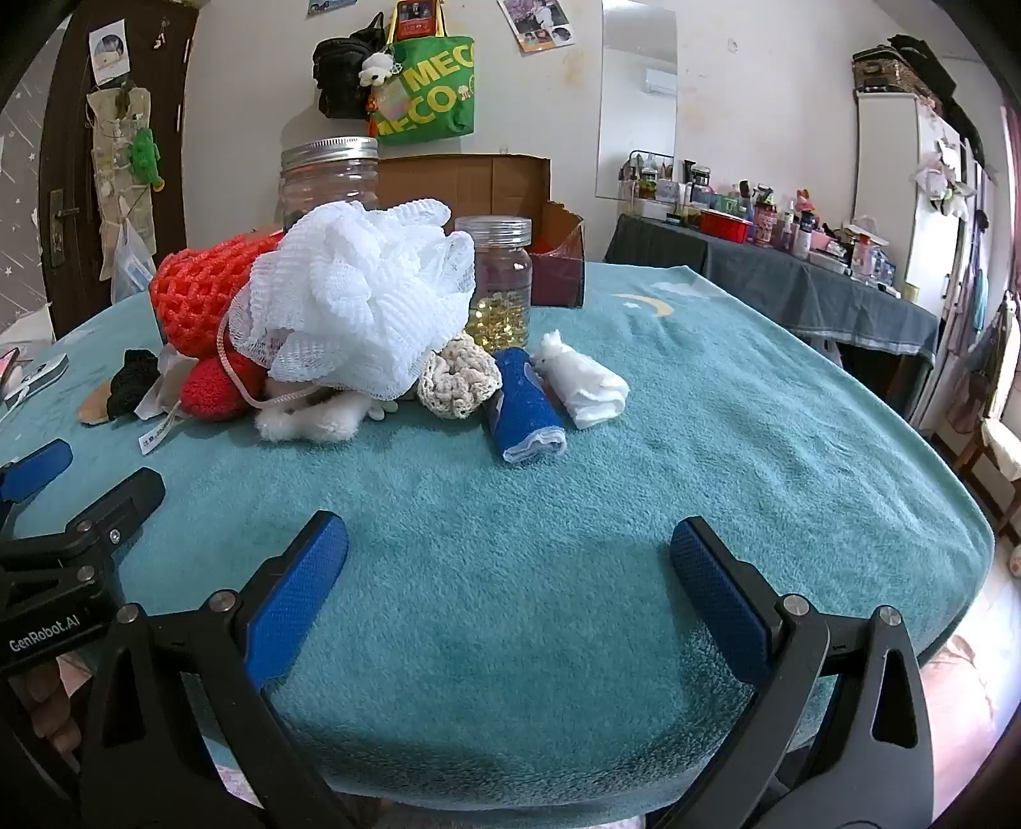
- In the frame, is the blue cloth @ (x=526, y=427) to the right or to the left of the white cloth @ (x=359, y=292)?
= right
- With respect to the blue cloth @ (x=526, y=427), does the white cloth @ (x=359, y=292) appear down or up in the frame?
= up
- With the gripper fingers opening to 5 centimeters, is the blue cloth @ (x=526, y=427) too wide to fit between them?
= No.
